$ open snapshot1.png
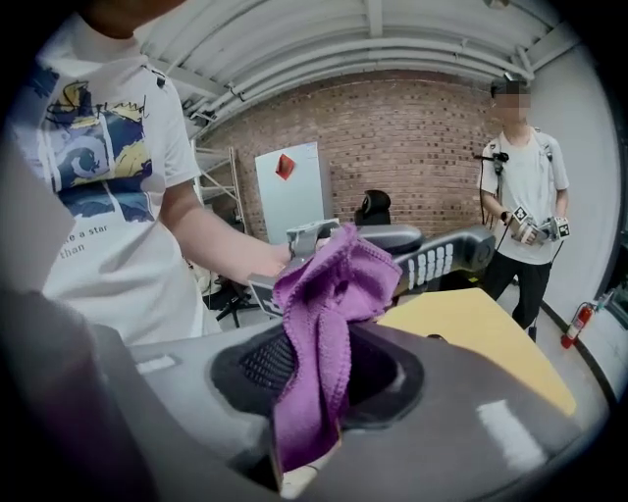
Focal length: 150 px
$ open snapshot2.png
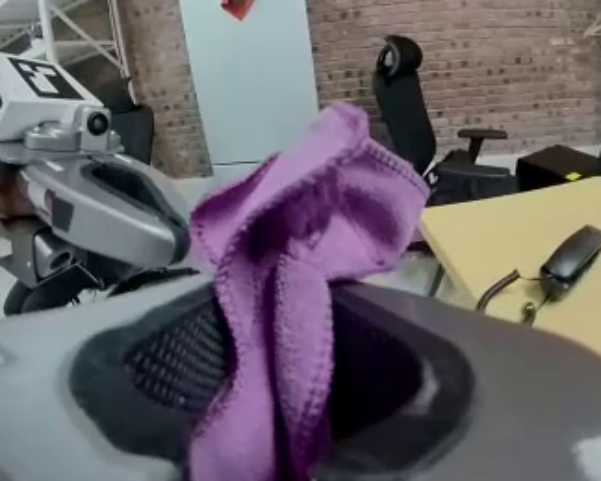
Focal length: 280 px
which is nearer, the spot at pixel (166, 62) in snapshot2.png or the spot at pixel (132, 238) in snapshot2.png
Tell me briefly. It's the spot at pixel (132, 238) in snapshot2.png.
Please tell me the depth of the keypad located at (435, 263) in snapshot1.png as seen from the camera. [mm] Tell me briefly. Around 123 millimetres.
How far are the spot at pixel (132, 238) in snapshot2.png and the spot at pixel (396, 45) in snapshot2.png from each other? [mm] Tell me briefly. Roughly 1114 millimetres.
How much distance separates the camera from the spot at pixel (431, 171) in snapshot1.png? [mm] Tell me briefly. Close to 1154 millimetres.
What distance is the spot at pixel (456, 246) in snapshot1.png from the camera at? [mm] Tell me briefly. 117 millimetres or so.
